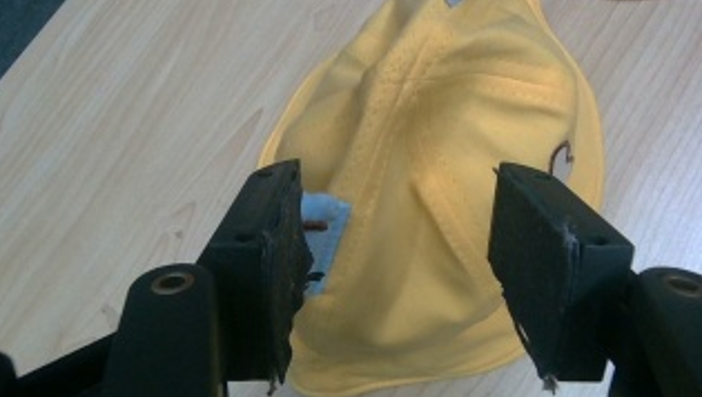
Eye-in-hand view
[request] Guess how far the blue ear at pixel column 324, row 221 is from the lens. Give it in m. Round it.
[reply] 0.16 m.
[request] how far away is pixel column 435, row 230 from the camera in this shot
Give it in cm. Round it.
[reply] 18 cm.
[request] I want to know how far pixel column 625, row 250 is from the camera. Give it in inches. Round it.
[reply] 3 in.
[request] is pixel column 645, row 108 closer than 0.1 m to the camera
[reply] Nope.
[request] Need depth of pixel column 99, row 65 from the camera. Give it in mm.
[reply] 344 mm.
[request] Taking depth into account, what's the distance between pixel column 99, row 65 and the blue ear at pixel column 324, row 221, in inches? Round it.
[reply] 11 in.
